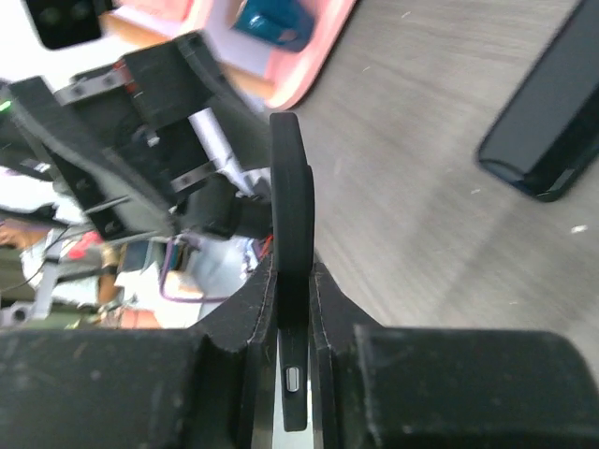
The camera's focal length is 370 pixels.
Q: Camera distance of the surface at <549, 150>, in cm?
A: 24.0 centimeters
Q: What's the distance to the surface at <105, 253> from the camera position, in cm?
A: 89.2 centimeters
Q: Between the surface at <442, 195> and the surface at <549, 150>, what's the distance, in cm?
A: 9.4 centimeters
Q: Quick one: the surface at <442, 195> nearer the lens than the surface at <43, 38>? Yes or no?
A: no
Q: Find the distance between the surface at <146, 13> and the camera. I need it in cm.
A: 48.8 centimeters
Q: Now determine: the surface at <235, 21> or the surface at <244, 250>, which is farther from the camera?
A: the surface at <244, 250>
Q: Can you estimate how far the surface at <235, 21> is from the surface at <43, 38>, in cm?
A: 31.6 centimeters
